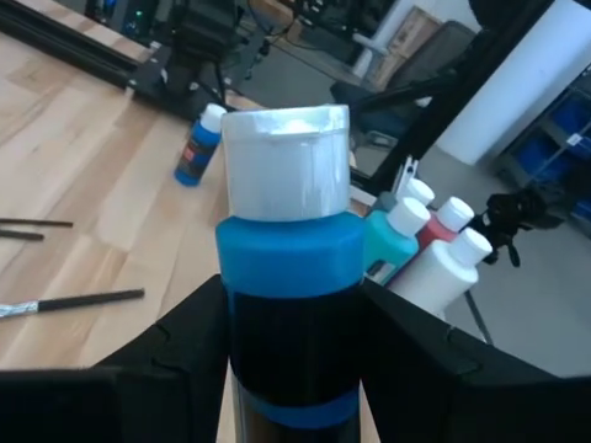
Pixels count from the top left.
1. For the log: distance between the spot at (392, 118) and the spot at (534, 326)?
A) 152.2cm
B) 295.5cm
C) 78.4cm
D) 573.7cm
A)
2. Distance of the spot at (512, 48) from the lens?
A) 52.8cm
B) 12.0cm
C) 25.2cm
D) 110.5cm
A)
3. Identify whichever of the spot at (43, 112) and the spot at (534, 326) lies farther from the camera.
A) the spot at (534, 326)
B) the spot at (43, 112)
A)
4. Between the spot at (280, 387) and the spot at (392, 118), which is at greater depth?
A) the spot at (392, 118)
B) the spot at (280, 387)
A)
